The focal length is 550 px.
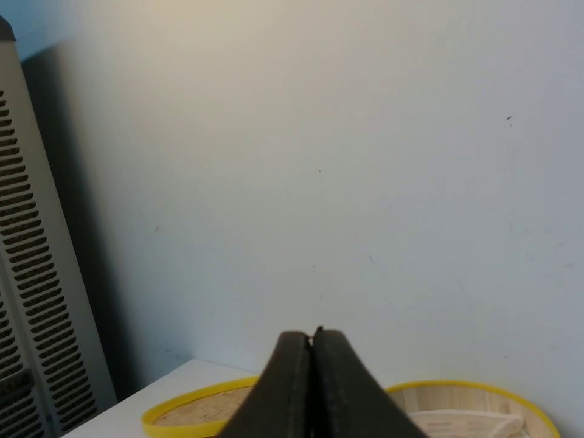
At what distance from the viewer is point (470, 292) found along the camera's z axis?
26.97 inches

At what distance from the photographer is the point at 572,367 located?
24.76 inches

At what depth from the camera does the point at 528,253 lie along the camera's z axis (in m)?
0.623

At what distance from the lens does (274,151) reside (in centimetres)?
82.6

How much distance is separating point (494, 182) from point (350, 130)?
0.200 m

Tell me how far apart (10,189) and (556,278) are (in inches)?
37.18

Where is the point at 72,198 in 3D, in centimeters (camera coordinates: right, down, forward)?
(-50.1, -4.8, 126.4)

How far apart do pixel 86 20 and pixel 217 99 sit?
34.9 cm

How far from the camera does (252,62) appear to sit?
2.633 feet

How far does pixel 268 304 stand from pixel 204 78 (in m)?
0.384

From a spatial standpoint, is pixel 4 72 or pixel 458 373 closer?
pixel 458 373

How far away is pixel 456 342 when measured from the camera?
0.720m

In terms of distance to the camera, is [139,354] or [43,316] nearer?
[43,316]

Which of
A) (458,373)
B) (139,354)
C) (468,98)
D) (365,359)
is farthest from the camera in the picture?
(139,354)

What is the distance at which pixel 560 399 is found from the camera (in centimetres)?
64.9

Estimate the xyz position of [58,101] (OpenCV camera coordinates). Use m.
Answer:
(-0.493, -0.247, 1.174)

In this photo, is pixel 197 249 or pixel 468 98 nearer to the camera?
pixel 468 98

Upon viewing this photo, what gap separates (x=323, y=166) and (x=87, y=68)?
569mm

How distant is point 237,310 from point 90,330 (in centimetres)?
38.5

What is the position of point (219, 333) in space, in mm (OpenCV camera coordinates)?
(-139, 220, 1055)

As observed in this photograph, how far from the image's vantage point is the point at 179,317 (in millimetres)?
1127

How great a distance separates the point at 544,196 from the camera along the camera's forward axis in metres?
0.595

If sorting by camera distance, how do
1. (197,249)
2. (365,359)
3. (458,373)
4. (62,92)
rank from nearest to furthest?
(458,373), (365,359), (197,249), (62,92)
